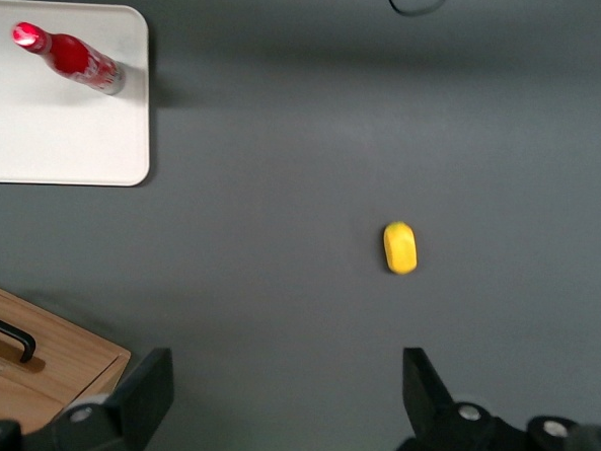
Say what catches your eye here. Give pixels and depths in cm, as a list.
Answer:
- yellow lemon [399,246]: 59.7 cm
- cream-white tray [50,130]: 60.3 cm
- slim red coke bottle [70,55]: 46.0 cm

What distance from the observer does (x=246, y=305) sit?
64.8 cm

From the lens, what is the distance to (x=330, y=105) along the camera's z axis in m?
0.610

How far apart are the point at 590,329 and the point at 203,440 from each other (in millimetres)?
705

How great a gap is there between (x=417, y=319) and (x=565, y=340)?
10.70 inches

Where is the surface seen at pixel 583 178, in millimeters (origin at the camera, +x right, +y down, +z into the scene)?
(474, -78, 639)

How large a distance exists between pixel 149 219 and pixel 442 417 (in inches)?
23.61

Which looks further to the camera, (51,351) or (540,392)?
(540,392)

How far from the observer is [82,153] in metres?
0.608

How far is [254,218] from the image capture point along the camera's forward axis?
0.630 meters

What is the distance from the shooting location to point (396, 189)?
2.069 ft

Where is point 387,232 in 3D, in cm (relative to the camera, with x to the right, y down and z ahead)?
(13.7, 1.1, 61.2)

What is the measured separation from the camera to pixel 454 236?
2.113 ft

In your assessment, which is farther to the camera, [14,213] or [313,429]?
[313,429]

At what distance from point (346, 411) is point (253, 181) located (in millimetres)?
427

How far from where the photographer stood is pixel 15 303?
61.3cm

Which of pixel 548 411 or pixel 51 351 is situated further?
pixel 548 411

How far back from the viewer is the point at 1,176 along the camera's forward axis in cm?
60.9
